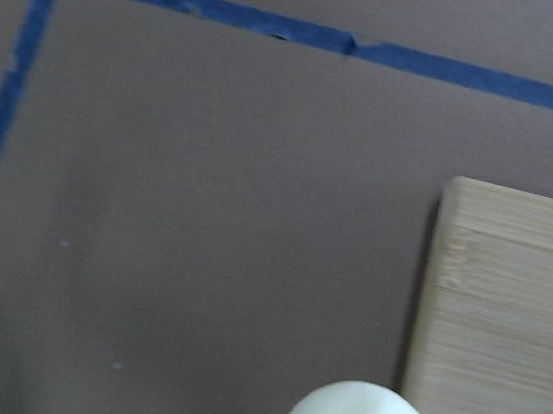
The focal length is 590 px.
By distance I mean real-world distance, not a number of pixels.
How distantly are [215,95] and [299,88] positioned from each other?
3.5 centimetres

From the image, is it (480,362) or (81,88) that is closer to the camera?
(480,362)

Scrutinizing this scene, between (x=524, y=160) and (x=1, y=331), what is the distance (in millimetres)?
216

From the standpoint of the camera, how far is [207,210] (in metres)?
0.237

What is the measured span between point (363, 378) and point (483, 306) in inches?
2.07

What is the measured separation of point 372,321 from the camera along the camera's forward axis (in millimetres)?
226

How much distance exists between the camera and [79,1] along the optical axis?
0.833ft

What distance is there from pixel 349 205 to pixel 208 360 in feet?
0.269

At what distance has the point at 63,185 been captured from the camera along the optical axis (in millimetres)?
242

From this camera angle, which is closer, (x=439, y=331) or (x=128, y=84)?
(x=439, y=331)

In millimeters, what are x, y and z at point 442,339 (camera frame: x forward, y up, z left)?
(209, -48, -60)

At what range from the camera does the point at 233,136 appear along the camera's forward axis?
24.1 centimetres

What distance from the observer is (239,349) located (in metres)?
0.228

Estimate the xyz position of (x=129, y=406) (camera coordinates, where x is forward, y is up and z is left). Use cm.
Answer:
(22.6, -7.6, 5.6)

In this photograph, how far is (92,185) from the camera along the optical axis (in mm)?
241

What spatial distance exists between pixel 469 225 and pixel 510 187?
0.027m

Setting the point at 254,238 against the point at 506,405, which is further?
the point at 254,238

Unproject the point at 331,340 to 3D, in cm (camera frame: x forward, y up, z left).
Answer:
(22.6, -5.2, -2.1)

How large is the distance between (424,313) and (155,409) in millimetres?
108

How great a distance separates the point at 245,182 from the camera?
0.238 m

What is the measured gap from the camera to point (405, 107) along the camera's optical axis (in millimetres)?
239
